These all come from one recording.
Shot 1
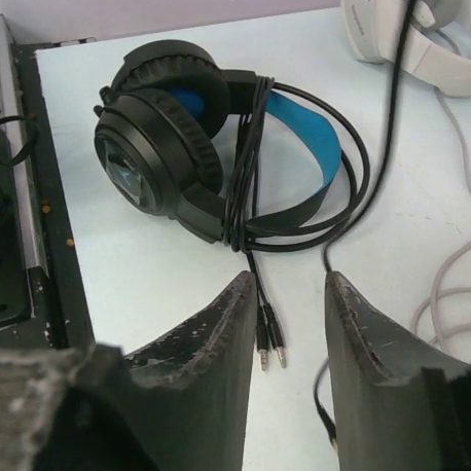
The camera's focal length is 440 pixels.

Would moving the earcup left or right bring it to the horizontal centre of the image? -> right
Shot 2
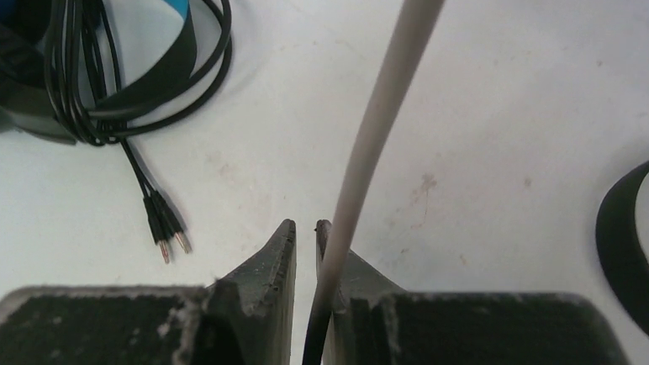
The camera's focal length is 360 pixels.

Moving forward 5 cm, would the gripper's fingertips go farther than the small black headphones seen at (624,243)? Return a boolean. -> true
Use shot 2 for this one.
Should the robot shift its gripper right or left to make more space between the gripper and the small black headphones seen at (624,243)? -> left
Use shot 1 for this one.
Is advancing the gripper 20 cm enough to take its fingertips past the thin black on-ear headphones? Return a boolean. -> true
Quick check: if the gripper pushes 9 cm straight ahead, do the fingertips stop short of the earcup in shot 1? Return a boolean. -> true
